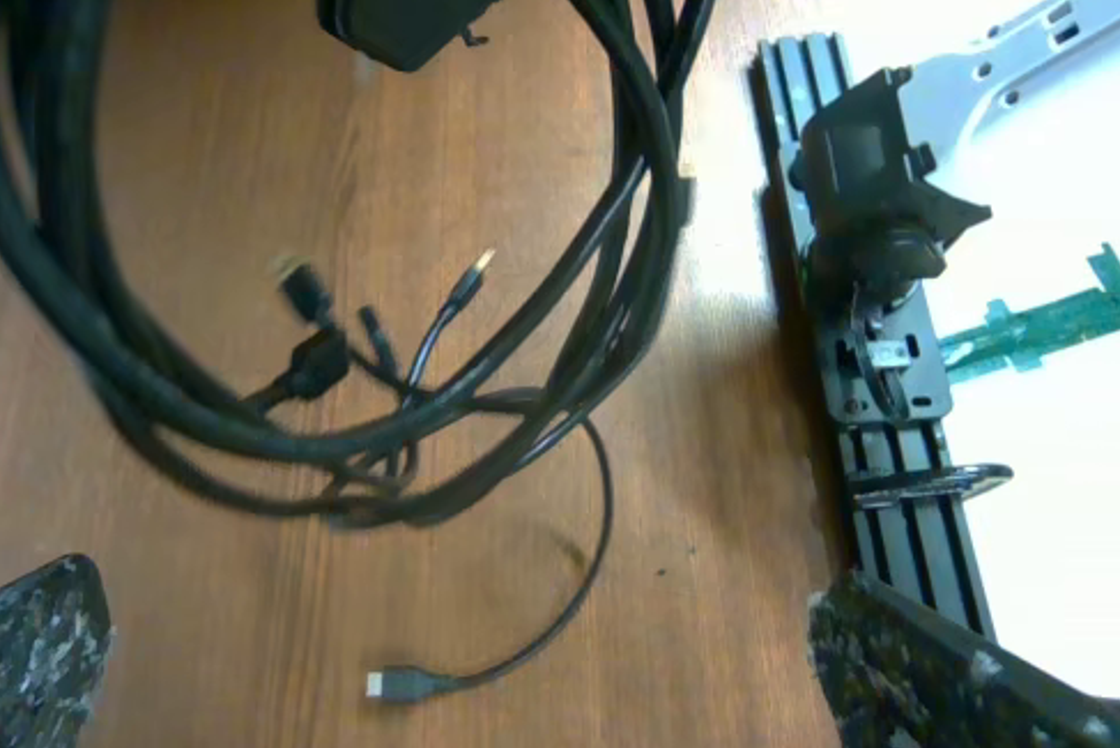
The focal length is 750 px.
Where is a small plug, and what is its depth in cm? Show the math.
Location: (401, 684)
Edge pixels: (366, 685), (458, 685)
Size in pixels = 458 - 366 = 92 px
Real size ~ 5.7 cm
Distance from the camera = focal length * real size / size in pixels = 750 * 5.7 / 92 = 46.5 cm
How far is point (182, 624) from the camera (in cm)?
49.8
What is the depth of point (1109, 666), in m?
0.396
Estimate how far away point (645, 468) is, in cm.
48.1
